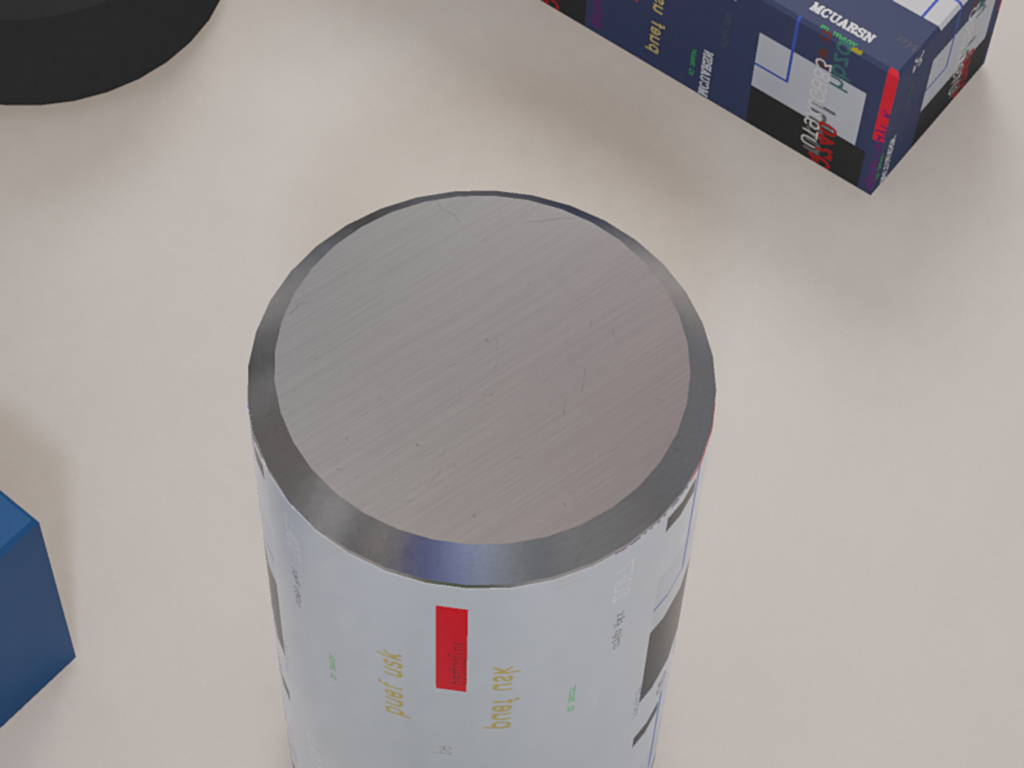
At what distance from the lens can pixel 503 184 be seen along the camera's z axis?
0.52m

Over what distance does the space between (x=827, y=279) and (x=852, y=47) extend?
48 mm

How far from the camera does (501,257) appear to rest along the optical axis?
359 mm

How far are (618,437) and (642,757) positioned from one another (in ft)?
0.31

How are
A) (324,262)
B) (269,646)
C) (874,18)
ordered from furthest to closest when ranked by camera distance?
1. (874,18)
2. (269,646)
3. (324,262)

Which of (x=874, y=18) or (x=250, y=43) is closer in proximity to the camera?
(x=874, y=18)

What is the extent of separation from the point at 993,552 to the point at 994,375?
4.0 cm

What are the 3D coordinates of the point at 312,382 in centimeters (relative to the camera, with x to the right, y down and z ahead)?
(-2.8, 0.0, 34.7)

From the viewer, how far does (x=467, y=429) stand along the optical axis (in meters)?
0.34

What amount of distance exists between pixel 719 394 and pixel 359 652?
0.15 metres

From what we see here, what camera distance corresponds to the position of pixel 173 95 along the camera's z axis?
0.53m

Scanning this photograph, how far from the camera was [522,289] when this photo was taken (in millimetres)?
356

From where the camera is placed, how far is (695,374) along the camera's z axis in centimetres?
35.0

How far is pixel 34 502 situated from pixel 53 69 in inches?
3.73

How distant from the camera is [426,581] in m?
0.34

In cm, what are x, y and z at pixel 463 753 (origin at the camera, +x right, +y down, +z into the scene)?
(-0.7, 5.6, 38.0)

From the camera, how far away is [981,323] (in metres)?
0.50

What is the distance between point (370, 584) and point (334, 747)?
0.07m

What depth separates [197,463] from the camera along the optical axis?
48.1 cm

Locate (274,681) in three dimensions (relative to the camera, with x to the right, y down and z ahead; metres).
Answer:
(-0.043, 0.054, 0.456)

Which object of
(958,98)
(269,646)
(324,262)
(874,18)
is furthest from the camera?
(958,98)

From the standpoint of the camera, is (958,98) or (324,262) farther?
(958,98)

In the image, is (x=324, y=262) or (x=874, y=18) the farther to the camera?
(x=874, y=18)
